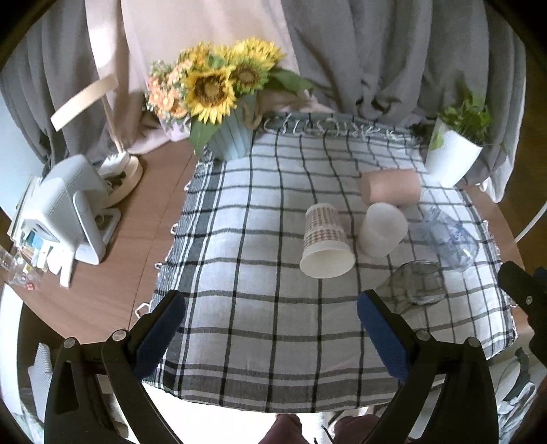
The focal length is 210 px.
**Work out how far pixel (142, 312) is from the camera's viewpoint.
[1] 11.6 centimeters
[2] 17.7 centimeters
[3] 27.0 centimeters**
3

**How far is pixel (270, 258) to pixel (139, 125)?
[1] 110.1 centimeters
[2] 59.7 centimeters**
2

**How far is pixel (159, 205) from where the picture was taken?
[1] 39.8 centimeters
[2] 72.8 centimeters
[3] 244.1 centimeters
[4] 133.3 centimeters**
1

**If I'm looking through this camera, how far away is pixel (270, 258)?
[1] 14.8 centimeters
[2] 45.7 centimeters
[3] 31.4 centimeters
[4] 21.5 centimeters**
3

